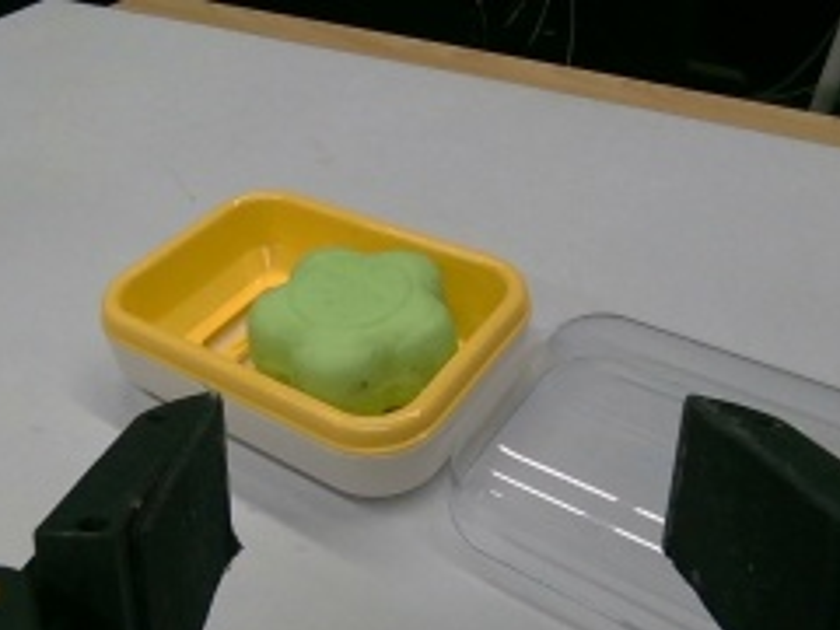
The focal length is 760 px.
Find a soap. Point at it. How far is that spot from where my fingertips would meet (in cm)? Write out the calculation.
Where the fingertips would meet: at (444, 464), depth ≈ 11.2 cm
Soap: at (351, 327), depth ≈ 22.3 cm
Forward = object depth - fingertip depth = 22.3 - 11.2 = 11.1 cm
Right of the fingertips ≈ -1.8 cm
Down from the fingertips ≈ -3.3 cm
Straight-line distance = √(forward² + right² + down²) = √(11.1² + (-1.8)² + (-3.3)²) = 11.7 cm
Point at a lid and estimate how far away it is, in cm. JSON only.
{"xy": [614, 442], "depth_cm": 24.3}
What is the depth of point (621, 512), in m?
0.22
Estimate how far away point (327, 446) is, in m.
0.21
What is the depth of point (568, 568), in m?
0.21
